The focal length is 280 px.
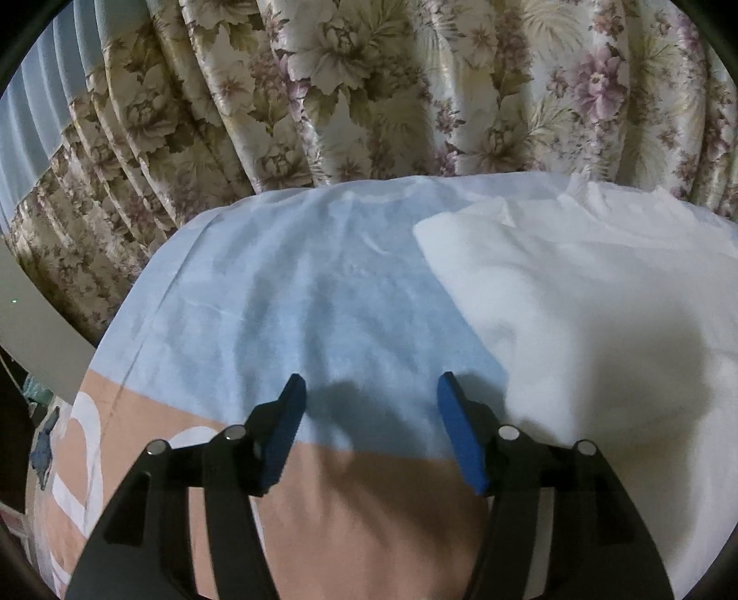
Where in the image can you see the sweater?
(576, 323)

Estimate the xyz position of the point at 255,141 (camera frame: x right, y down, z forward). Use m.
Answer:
(-0.205, -0.292, 0.421)

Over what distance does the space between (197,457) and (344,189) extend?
0.238 m

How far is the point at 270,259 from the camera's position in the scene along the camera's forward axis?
0.200m

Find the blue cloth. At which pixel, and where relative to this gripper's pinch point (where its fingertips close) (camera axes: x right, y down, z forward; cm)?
(300,300), offset (-4.2, -3.6, 3.9)

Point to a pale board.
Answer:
(36, 333)

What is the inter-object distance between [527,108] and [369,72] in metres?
0.269

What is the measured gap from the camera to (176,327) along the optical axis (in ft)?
0.584

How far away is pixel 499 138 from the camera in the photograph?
0.379 metres

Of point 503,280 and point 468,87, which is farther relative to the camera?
point 468,87

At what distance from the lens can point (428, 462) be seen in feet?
0.330

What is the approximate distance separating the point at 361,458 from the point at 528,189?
240 mm

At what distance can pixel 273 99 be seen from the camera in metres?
0.389

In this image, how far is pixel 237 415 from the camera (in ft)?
0.417

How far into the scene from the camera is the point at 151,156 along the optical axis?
353 millimetres

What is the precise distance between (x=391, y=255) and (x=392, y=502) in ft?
0.463

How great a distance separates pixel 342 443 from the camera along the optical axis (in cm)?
11.2

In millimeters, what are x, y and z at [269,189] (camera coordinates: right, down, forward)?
(-192, -220, 492)

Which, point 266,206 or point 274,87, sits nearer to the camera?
point 266,206

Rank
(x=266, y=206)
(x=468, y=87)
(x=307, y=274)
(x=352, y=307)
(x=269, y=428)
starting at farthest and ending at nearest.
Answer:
(x=468, y=87)
(x=266, y=206)
(x=307, y=274)
(x=352, y=307)
(x=269, y=428)
